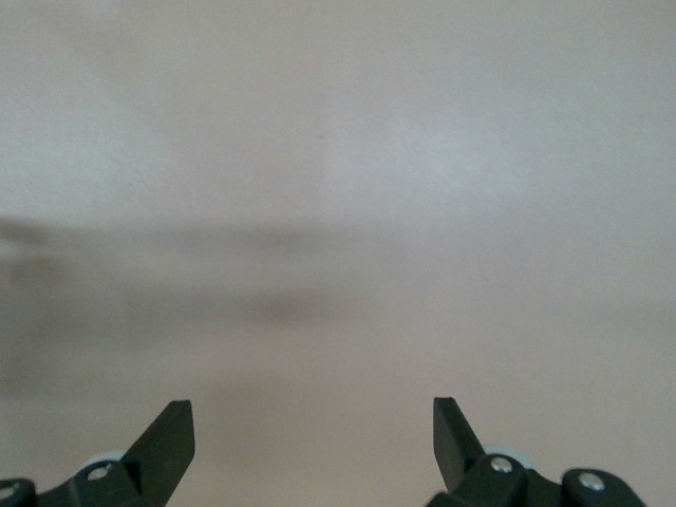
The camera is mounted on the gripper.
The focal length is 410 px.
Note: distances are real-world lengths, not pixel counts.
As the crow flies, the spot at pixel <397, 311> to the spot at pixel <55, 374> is 48.5 centimetres.
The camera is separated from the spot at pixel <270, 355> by 54.8 centimetres.
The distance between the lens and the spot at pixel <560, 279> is 50.5 centimetres.
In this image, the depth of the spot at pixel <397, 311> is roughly 52.9 centimetres.
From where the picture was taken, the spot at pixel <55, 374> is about 56.8 centimetres away.
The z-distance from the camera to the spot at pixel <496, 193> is 49.5 centimetres.
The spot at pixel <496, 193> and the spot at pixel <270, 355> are 35.6 centimetres apart.
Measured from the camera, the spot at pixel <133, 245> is 53.5 centimetres away.
